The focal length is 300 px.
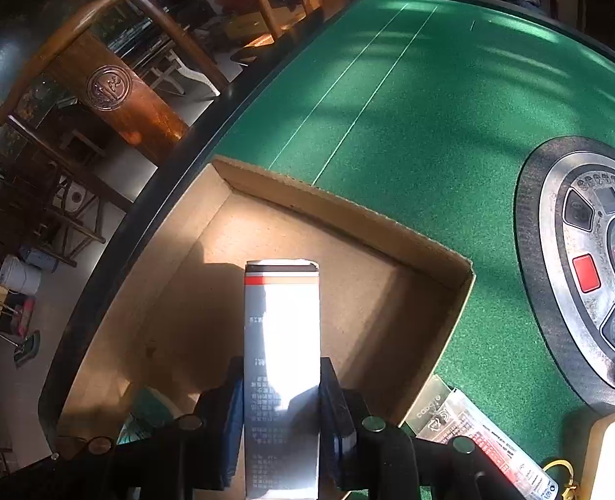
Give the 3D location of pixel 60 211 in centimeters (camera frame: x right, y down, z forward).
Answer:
(-147.9, -28.9, 136.6)

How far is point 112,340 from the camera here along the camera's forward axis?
0.207 m

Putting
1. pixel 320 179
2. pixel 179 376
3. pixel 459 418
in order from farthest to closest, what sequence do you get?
pixel 320 179, pixel 179 376, pixel 459 418

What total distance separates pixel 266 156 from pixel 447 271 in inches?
7.36

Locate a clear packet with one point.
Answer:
[483,445]

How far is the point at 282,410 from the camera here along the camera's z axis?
0.302 ft

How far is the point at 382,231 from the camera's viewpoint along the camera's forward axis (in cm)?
16.7

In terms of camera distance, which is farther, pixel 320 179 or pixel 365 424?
pixel 320 179

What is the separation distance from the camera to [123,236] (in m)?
0.285

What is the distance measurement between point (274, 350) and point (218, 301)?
123 mm

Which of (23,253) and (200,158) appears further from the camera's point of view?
(23,253)

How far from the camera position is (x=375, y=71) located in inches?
10.96

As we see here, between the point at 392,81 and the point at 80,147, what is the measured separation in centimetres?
264.8

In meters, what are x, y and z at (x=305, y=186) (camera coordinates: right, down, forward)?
(-0.001, -0.039, 0.183)

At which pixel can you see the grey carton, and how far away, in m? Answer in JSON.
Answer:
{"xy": [282, 366], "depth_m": 0.097}

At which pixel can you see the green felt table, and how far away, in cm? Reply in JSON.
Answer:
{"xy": [430, 110], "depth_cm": 23.3}

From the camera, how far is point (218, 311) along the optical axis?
0.205 m

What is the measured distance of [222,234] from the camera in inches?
9.25

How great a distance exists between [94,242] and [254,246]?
6.433 feet

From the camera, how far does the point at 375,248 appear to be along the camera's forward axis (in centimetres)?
18.9
